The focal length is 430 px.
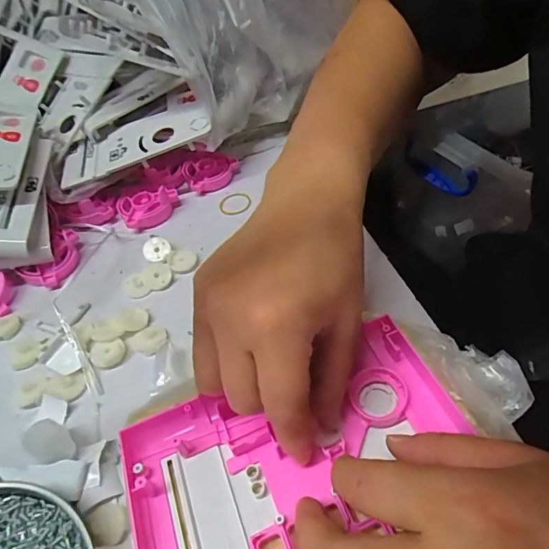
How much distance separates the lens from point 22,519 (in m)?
0.231

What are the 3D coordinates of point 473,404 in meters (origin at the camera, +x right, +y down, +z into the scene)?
(0.104, 0.068, 0.216)

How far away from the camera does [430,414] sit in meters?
0.221

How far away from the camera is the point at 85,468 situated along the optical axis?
25.2cm

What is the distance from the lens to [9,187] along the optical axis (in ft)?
1.145

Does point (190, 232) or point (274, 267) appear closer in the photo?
point (274, 267)

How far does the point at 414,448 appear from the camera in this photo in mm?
188

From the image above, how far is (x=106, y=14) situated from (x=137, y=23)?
26 millimetres

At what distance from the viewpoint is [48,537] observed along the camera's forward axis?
0.225m

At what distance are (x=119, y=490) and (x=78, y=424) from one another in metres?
0.058

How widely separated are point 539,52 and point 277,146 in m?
0.289

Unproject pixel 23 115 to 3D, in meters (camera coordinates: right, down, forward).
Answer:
(-0.223, -0.142, 0.404)

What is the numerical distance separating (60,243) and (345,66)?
276mm

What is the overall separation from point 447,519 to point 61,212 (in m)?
0.395

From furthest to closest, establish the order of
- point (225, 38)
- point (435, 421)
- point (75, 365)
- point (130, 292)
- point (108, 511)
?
point (225, 38) > point (130, 292) > point (75, 365) > point (108, 511) > point (435, 421)

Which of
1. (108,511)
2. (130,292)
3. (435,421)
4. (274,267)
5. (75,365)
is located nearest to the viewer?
(274,267)

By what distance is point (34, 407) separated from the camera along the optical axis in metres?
0.295

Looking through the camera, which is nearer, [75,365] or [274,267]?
[274,267]

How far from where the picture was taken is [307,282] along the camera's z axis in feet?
0.586

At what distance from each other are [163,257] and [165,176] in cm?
11.1

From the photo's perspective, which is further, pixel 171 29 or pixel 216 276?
pixel 171 29

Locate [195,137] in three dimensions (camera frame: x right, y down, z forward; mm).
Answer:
(-68, -120, 385)

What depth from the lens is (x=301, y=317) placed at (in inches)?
6.89
